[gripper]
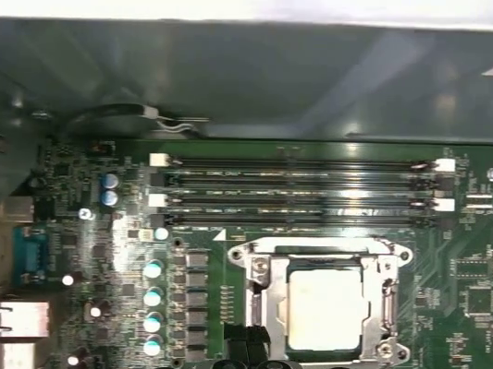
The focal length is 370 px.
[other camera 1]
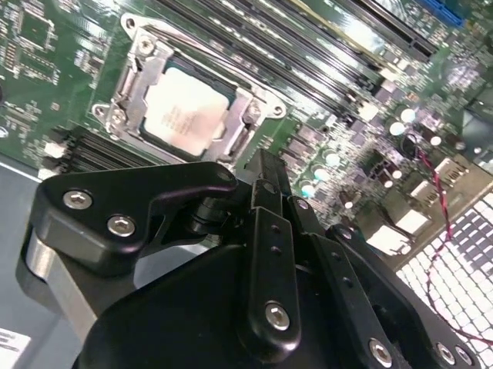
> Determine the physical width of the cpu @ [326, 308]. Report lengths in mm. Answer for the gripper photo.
43
